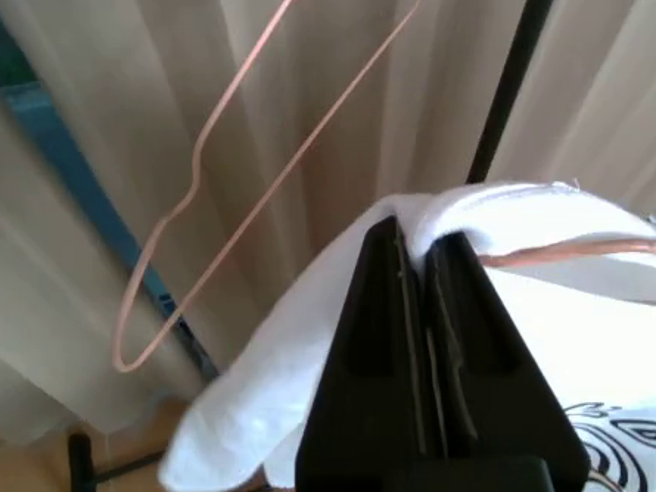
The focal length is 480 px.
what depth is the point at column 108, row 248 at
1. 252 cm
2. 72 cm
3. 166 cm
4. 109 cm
2.
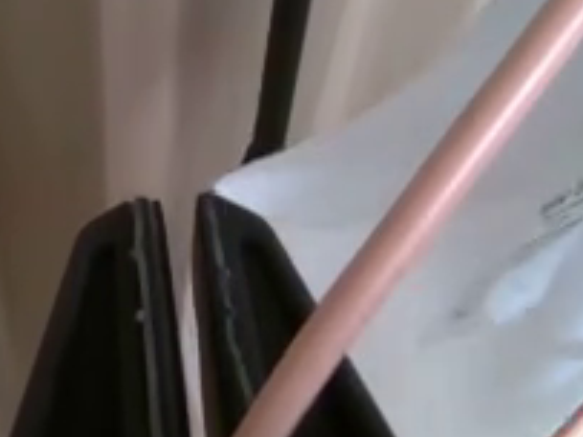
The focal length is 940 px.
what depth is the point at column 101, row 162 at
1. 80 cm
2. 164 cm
1.
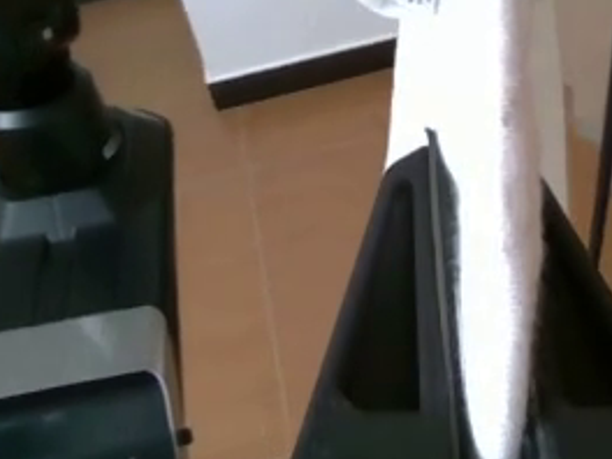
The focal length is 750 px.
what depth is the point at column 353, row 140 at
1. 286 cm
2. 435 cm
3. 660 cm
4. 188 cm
4.
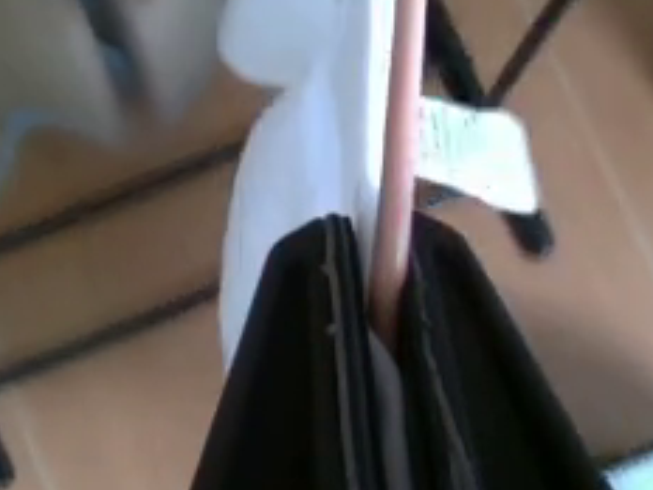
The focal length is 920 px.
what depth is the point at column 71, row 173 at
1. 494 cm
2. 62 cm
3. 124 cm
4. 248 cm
3.
